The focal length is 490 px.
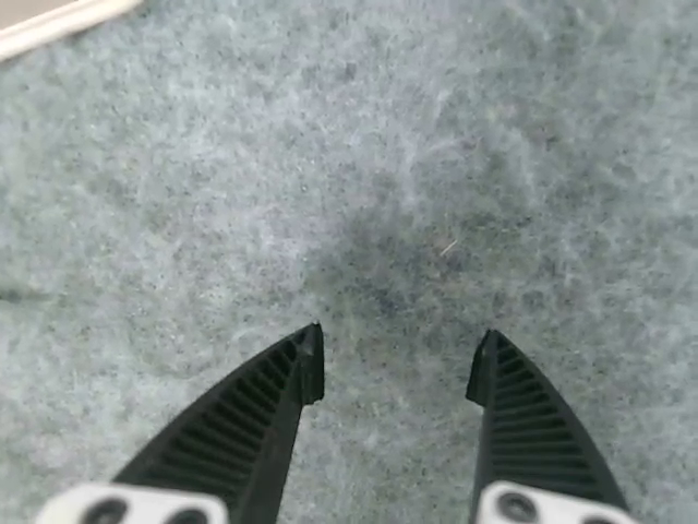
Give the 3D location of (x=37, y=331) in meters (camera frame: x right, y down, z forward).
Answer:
(-0.092, 0.020, 0.141)

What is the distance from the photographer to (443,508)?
13.8 centimetres

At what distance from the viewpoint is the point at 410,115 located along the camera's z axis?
0.444 feet

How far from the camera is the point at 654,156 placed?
0.133 metres

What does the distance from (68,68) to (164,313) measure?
0.074 metres

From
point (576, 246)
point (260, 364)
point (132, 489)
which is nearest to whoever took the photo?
point (132, 489)

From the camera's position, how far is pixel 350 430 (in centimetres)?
13.8

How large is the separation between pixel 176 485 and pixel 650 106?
0.142 metres

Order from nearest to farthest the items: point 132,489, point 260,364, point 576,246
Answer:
point 132,489 → point 260,364 → point 576,246

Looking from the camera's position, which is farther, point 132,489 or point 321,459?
point 321,459

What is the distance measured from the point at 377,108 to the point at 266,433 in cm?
8.9

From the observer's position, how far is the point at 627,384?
135mm

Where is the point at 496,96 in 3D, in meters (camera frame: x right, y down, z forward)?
(0.037, -0.045, 0.134)

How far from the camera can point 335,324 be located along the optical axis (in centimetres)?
13.7

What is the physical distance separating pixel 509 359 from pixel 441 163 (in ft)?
0.181

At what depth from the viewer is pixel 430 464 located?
13.7 cm

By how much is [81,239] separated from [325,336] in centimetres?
7.5

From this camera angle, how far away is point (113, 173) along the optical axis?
0.140m

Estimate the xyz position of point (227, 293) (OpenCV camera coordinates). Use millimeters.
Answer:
(-37, 9, 139)

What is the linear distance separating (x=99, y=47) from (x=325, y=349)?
0.106 metres

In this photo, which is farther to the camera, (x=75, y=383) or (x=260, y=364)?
(x=75, y=383)

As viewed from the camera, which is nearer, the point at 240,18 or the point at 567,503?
the point at 567,503

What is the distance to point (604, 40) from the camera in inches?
5.19
